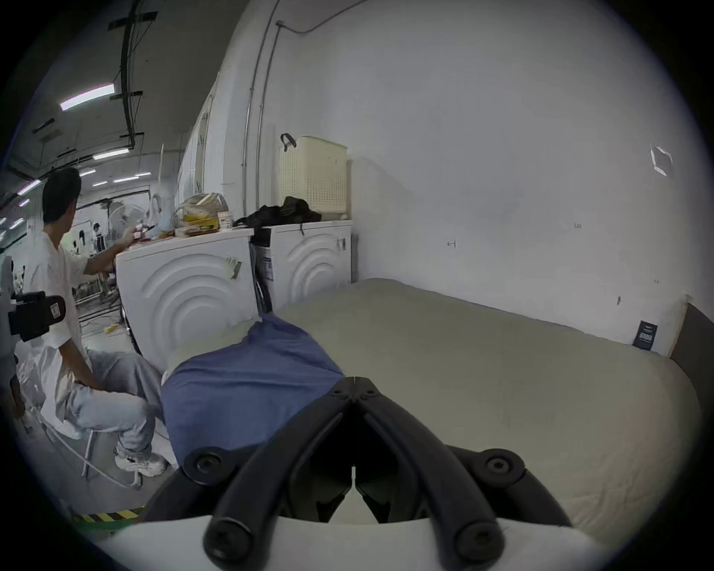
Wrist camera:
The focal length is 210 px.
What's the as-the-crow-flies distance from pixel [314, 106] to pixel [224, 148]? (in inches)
It comes to 33.9 inches.
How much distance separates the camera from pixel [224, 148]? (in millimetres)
Approximately 1215 millimetres.
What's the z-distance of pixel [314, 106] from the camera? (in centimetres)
The depth is 141.4 centimetres.
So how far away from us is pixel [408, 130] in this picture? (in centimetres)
It's about 99.1 centimetres away.
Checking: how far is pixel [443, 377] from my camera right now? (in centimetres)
47.5 centimetres.
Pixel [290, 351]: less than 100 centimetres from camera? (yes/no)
yes
